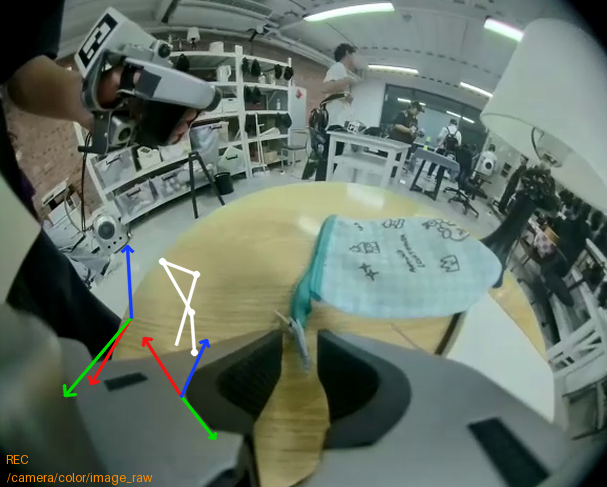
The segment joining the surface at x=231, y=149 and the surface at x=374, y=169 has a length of two hundred five centimetres.
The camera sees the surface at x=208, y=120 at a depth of one hundred sixty-seven centimetres.
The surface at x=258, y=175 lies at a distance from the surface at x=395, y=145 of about two hundred twenty-six centimetres.
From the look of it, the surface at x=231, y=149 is two hundred eight centimetres from the camera.
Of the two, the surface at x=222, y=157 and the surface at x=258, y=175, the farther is the surface at x=258, y=175.
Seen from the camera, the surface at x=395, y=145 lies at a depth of ninety-four centimetres.
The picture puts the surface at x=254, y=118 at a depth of two hundred ten centimetres.
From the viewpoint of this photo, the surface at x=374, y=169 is one hundred nineteen centimetres away.
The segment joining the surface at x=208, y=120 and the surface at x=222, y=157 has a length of fifty-six centimetres.
